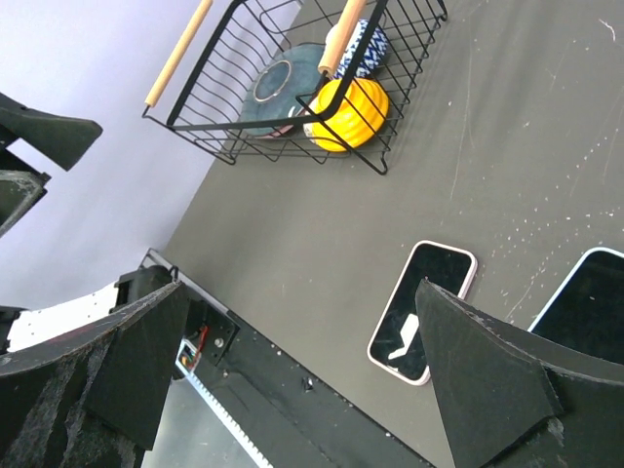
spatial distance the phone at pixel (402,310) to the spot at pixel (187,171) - 65 centimetres.
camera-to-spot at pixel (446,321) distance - 12 centimetres.
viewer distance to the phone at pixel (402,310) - 43 centimetres.
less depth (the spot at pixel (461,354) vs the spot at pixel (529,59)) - The spot at pixel (461,354).
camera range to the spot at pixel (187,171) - 89 centimetres.
